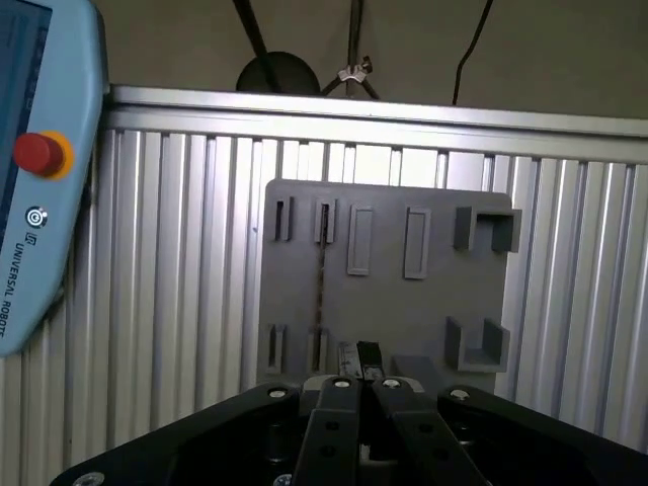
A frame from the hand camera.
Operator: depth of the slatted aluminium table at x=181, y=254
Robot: 34.7 cm
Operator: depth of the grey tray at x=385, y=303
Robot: 33.9 cm
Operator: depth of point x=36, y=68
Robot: 30.0 cm
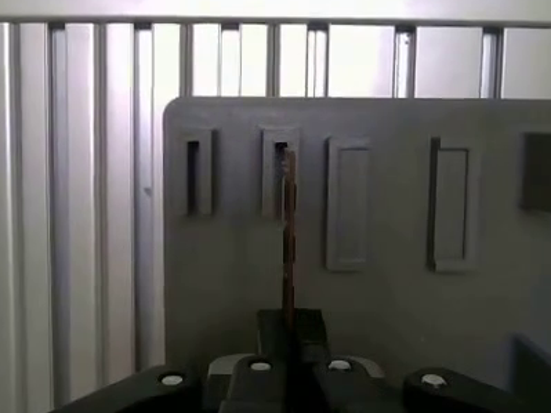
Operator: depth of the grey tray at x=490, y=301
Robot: 25.5 cm
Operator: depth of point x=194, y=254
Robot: 24.7 cm
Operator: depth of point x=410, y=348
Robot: 25.7 cm
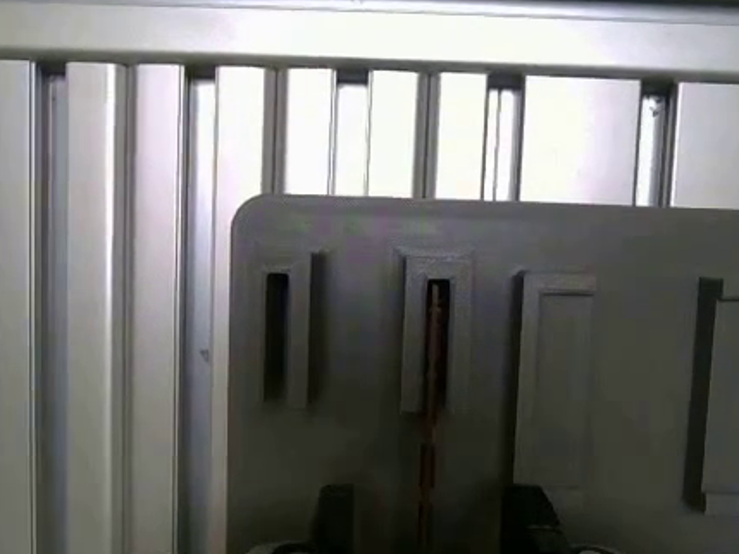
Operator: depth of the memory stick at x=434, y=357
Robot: 15.6 cm
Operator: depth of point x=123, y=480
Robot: 18.3 cm
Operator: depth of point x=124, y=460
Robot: 18.3 cm
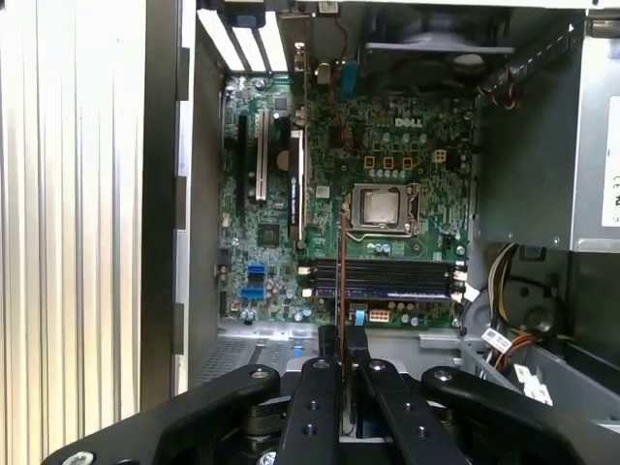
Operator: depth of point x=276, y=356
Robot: 35.0 cm
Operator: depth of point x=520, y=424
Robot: 9.2 cm
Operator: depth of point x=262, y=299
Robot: 38.5 cm
